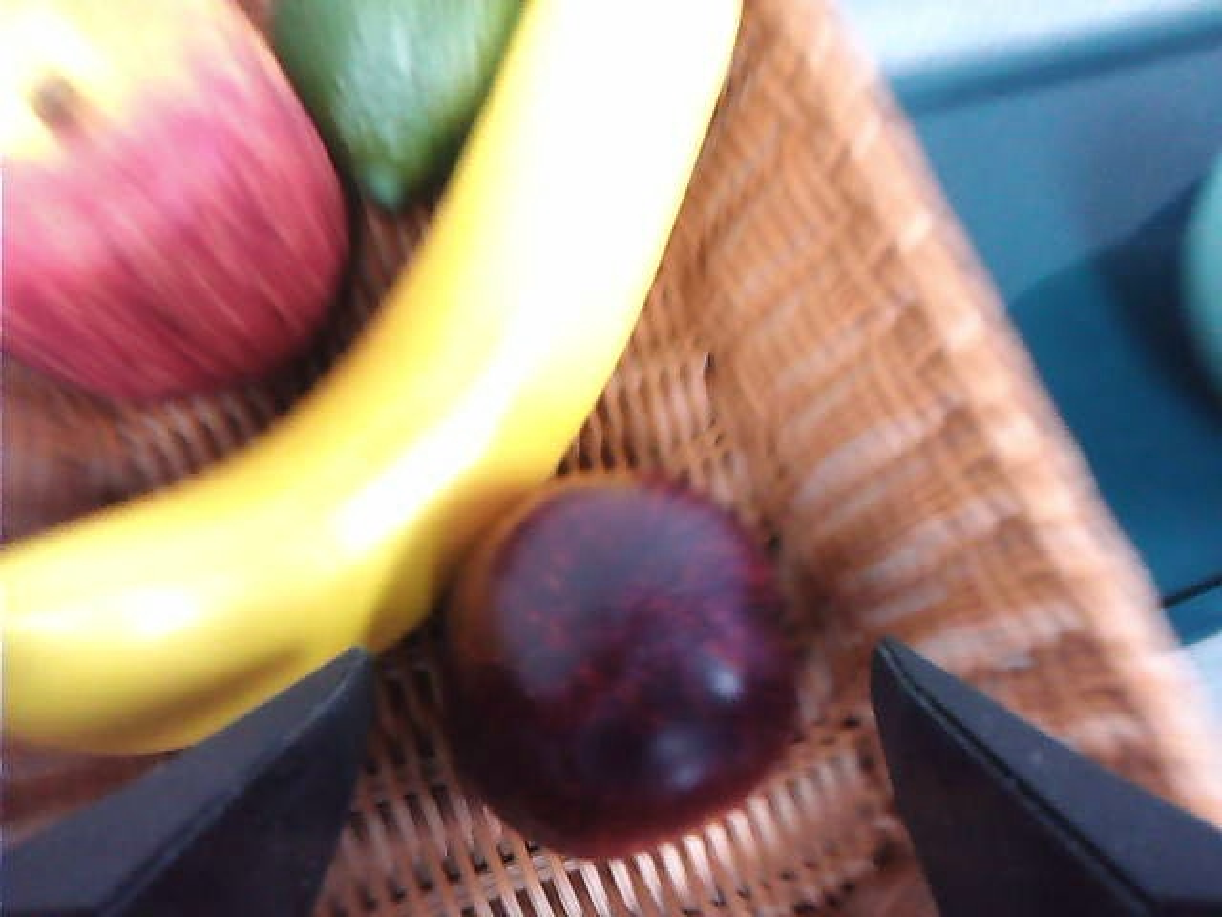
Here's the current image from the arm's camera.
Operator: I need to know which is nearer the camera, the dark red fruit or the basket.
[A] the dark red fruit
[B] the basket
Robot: A
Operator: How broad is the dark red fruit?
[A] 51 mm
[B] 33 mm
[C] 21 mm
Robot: A
